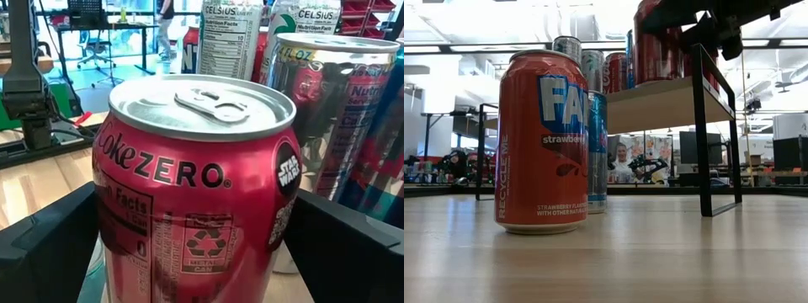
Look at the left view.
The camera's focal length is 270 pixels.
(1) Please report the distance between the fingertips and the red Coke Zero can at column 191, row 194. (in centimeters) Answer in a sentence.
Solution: The separation between the fingertips and the red Coke Zero can at column 191, row 194 measures 4.2 cm.
